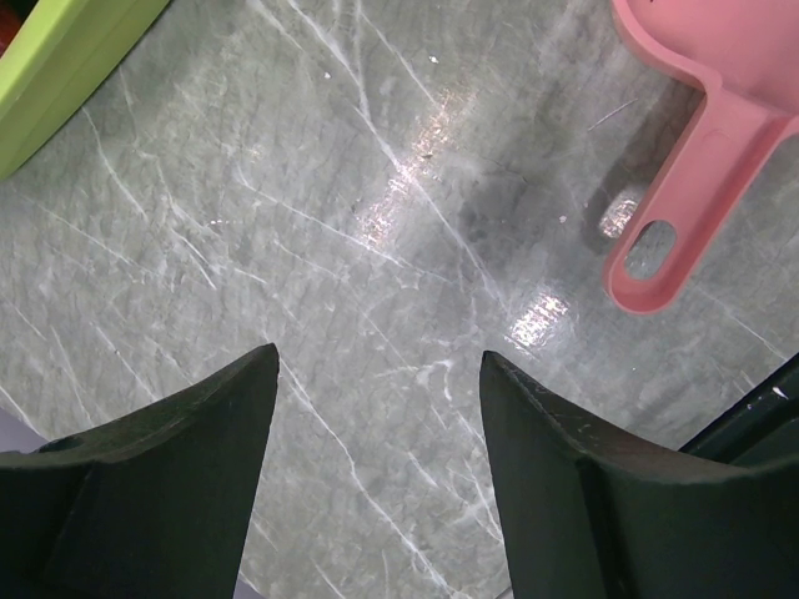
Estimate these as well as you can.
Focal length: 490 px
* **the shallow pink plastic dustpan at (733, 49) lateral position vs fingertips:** 0.130 m right
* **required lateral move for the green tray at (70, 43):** left
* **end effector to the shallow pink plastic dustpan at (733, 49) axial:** 0.108 m
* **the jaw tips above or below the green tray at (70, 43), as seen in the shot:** below
